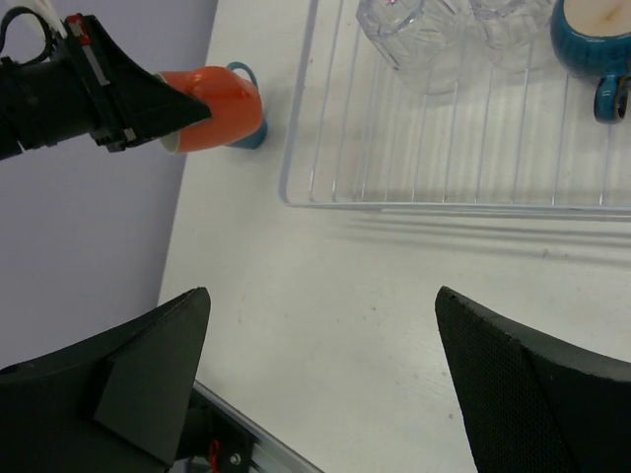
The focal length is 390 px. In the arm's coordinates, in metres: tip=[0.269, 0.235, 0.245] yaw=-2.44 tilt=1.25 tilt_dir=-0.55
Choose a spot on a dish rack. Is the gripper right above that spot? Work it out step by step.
Dish rack: pixel (511, 143)
Going straight down, the gripper lands at: (514, 315)
Gap right in the image ≈ 0.015 m
Gap up in the image ≈ 0.147 m
Image right, in the arm's axes = (cos(yaw), sin(yaw)) = (cos(-2.44), sin(-2.44)) = (-0.764, -0.645)
Image up, in the arm's axes = (-sin(yaw), cos(yaw)) = (0.645, -0.764)
Move = gap right × image right + gap up × image up = 0.015 × (-0.764, -0.645) + 0.147 × (0.645, -0.764) = (0.083, -0.122) m
Target = tip + move = (0.269, 0.235) + (0.083, -0.122) = (0.352, 0.113) m
Length of the move = √(0.083² + (-0.122)²) = 0.148 m
Lined up (within 0.02 m)? 0.148 ≥ 0.02, so no
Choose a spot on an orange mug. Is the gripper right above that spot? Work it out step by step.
Orange mug: pixel (235, 123)
Going straight down, the gripper lands at: (514, 315)
Gap right in the image ≈ -0.207 m
Gap up in the image ≈ 0.196 m
Image right, in the arm's axes = (cos(yaw), sin(yaw)) = (cos(-2.44), sin(-2.44)) = (-0.764, -0.645)
Image up, in the arm's axes = (-sin(yaw), cos(yaw)) = (0.645, -0.764)
Move = gap right × image right + gap up × image up = -0.207 × (-0.764, -0.645) + 0.196 × (0.645, -0.764) = (0.285, -0.016) m
Target = tip + move = (0.269, 0.235) + (0.285, -0.016) = (0.554, 0.219) m
Length of the move = √(0.285² + (-0.016)²) = 0.285 m
Lined up (within 0.02 m)? 0.285 ≥ 0.02, so no
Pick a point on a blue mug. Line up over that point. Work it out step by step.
Blue mug: pixel (598, 59)
Going straight down, the gripper lands at: (514, 315)
Gap right in the image ≈ 0.090 m
Gap up in the image ≈ 0.149 m
Image right, in the arm's axes = (cos(yaw), sin(yaw)) = (cos(-2.44), sin(-2.44)) = (-0.764, -0.645)
Image up, in the arm's axes = (-sin(yaw), cos(yaw)) = (0.645, -0.764)
Move = gap right × image right + gap up × image up = 0.090 × (-0.764, -0.645) + 0.149 × (0.645, -0.764) = (0.027, -0.172) m
Target = tip + move = (0.269, 0.235) + (0.027, -0.172) = (0.296, 0.063) m
Length of the move = √(0.027² + (-0.172)²) = 0.174 m
Lined up already (within 0.02 m)? 0.174 ≥ 0.02, so no
